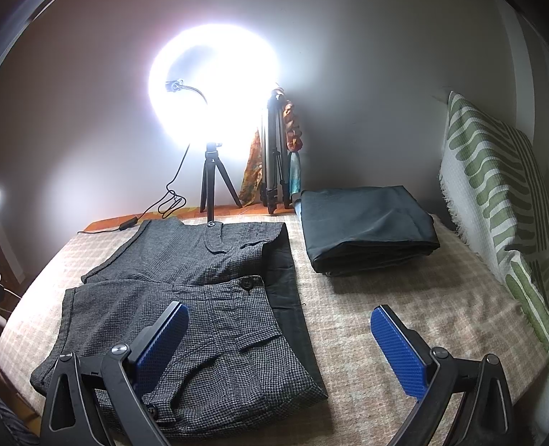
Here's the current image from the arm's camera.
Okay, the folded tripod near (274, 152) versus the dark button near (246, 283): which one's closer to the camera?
the dark button

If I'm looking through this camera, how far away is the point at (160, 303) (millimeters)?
274 mm

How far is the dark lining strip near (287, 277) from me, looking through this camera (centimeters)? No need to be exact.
34 cm

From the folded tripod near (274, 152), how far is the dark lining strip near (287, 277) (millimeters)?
313 mm

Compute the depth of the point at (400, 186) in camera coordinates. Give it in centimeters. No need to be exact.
42 cm

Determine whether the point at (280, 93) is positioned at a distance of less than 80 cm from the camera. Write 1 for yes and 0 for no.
1

